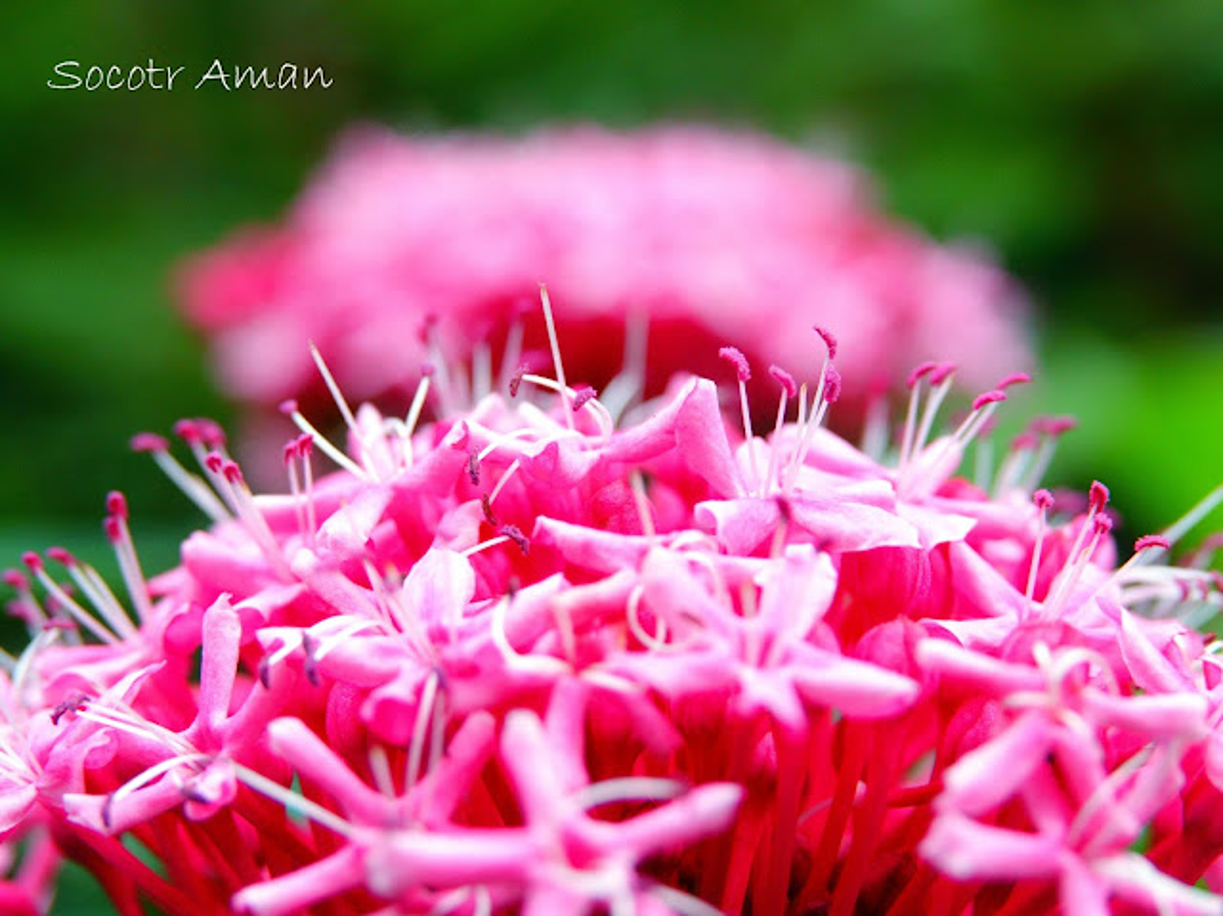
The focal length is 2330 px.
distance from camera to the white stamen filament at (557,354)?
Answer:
around 0.210m
